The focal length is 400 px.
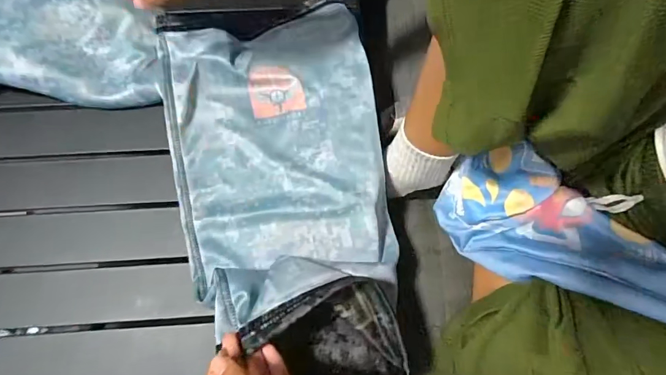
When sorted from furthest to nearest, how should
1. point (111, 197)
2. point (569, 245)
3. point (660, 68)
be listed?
point (111, 197) > point (569, 245) > point (660, 68)

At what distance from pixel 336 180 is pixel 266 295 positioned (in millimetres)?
143

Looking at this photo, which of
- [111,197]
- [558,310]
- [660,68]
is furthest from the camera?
[111,197]

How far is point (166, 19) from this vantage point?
0.455 metres

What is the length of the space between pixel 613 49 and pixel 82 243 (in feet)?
1.555

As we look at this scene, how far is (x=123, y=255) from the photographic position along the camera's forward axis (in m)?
0.420

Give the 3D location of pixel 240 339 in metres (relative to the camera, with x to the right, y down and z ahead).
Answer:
(-0.072, 0.120, 0.324)

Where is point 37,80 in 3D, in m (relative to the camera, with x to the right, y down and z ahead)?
(-0.300, -0.109, 0.442)

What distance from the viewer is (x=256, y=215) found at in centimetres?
42.1

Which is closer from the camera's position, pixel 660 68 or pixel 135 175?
pixel 660 68

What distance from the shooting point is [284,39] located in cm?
46.5

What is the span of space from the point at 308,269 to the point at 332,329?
0.218 feet

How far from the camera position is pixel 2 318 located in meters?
0.407

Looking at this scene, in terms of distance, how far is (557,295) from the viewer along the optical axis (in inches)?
13.99

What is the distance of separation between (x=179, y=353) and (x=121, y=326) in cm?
6.3

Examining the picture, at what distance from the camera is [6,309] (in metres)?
0.410

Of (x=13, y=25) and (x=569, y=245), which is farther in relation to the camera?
(x=13, y=25)

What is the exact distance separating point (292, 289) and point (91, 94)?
12.06 inches

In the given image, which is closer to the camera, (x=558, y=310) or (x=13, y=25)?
(x=558, y=310)

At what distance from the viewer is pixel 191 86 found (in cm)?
44.5

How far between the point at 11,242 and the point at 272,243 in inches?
10.16

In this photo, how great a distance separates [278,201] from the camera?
1.395 feet

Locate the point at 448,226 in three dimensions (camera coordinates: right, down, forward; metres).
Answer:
(0.136, 0.046, 0.462)
